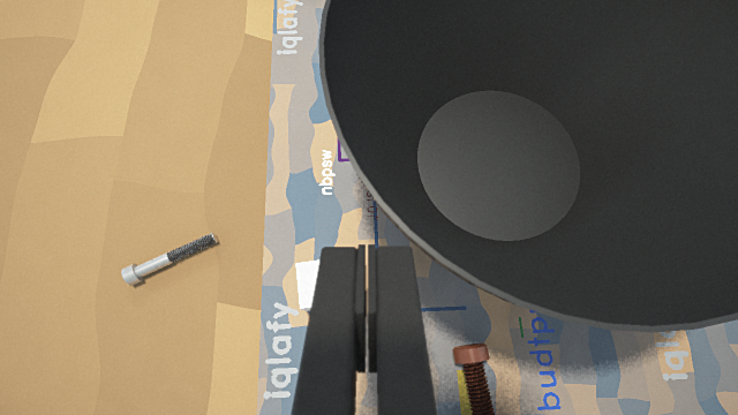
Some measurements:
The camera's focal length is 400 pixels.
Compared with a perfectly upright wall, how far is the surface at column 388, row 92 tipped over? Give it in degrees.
29 degrees.
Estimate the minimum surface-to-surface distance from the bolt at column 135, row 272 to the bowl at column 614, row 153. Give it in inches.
3.6in.
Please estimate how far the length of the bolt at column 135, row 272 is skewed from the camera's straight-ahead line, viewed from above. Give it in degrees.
59 degrees.
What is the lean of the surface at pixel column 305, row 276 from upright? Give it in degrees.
90 degrees.
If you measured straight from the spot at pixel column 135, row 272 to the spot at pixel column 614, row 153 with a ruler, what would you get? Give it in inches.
9.4in.
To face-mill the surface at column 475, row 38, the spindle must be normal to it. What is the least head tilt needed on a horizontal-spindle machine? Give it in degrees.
31 degrees.
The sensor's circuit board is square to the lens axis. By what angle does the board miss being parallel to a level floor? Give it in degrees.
18 degrees.
